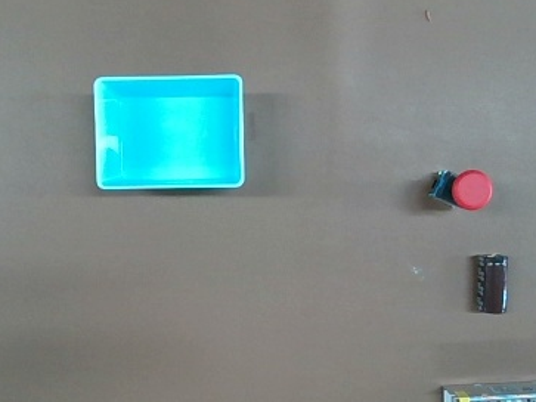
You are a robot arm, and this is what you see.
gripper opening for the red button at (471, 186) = 3.9 cm
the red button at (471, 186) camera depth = 54.7 cm
